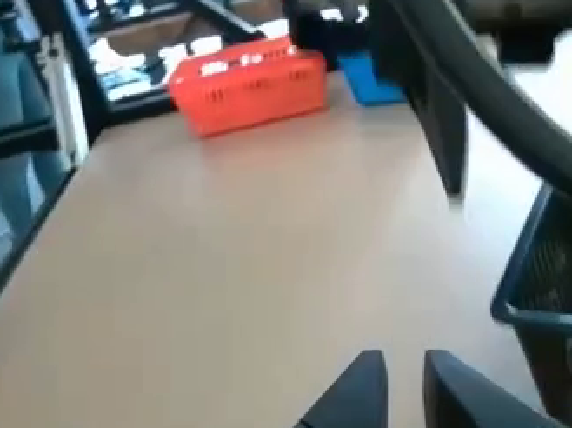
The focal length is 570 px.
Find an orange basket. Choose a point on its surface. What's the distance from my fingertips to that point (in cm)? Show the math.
Where the fingertips would meet: pixel (417, 387), depth ~ 10.9 cm
Orange basket: pixel (239, 87), depth ~ 53.3 cm
Forward = object depth - fingertip depth = 53.3 - 10.9 = 42.4 cm
Right of the fingertips ~ -12.7 cm
Down from the fingertips ~ -21.0 cm
Distance = sqrt(forward**2 + right**2 + down**2) = sqrt(42.4**2 + (-12.7)**2 + (-21.0)**2) = 49.0 cm
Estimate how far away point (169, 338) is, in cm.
28.7
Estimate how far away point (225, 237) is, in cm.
36.8
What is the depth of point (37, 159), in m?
0.564
